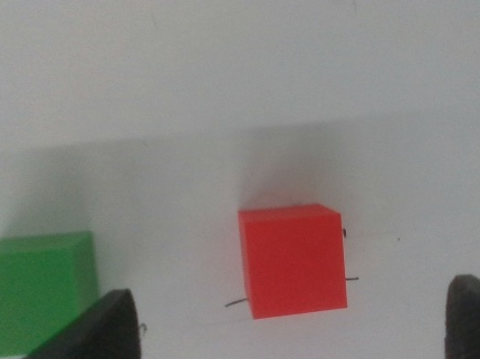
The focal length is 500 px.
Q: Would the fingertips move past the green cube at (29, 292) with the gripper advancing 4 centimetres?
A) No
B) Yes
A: A
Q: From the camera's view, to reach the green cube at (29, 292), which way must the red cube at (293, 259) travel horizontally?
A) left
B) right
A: A
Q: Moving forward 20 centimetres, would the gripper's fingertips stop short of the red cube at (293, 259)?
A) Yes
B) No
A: B
